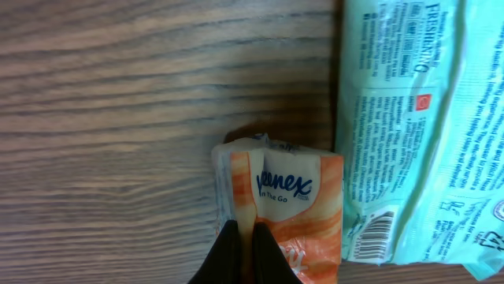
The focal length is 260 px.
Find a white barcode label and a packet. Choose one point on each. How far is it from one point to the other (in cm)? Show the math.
White barcode label: at (372, 247), depth ~ 10.8 cm
Packet: at (420, 128), depth ~ 8.9 cm
Offset across the image ~ 5.0 cm
Depth offset = 10.8 - 8.9 = 1.9 cm
Distance = sqrt(offset across the image**2 + depth offset**2) = sqrt(5.0**2 + 1.9**2) = 5.3 cm
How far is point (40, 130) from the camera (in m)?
0.121
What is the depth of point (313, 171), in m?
0.092
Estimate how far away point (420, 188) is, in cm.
9.6
